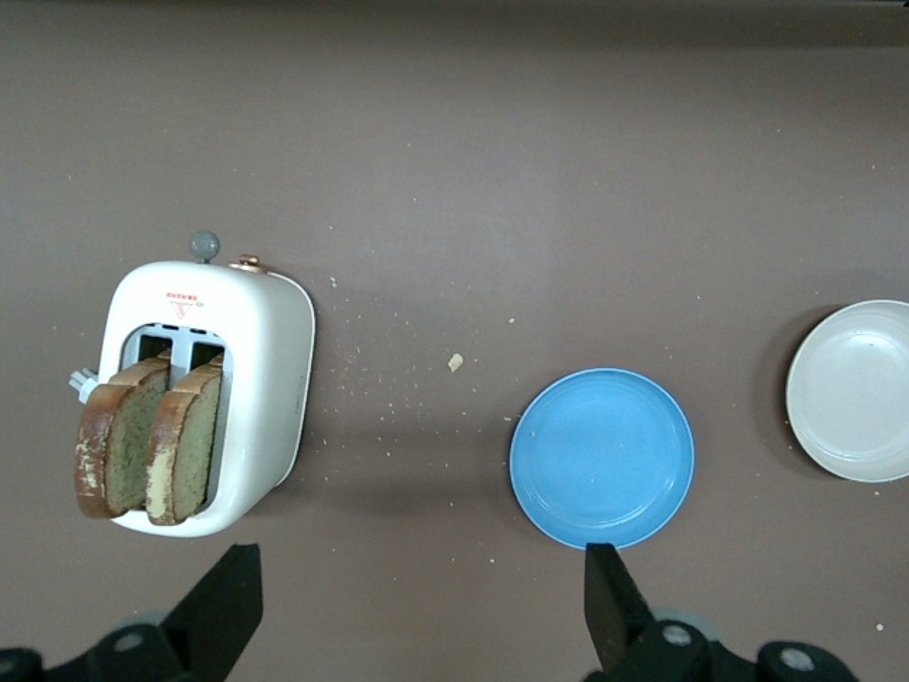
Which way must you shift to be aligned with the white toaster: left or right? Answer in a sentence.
Aligning the TCP with the white toaster requires a shift to the left.
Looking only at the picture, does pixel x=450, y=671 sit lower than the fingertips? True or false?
True.
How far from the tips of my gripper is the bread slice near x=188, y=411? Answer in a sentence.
The straight-line distance between the gripper tips and the bread slice near x=188, y=411 is 27.3 cm.
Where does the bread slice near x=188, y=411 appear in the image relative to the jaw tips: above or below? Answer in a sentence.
The bread slice near x=188, y=411 appears above the jaw tips in the image.
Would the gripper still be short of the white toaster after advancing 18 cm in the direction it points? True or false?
True
